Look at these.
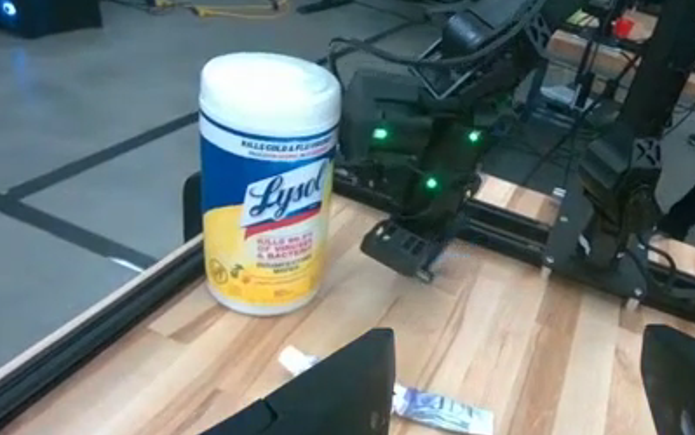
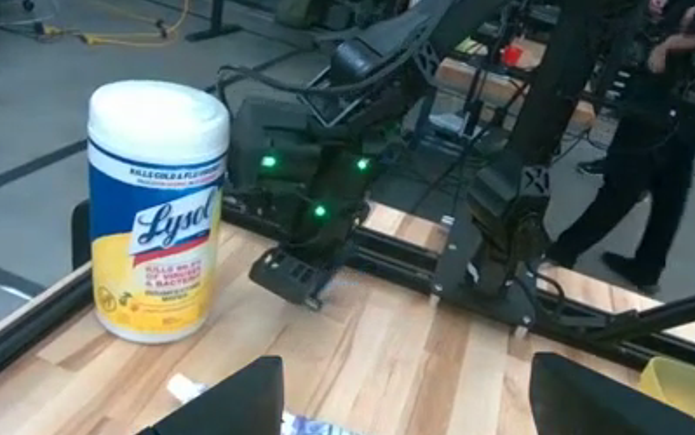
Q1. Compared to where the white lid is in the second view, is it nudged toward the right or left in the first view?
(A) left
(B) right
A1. (B) right

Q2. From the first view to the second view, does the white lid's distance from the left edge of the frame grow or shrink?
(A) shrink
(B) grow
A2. (A) shrink

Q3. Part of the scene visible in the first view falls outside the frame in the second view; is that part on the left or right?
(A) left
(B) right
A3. (A) left

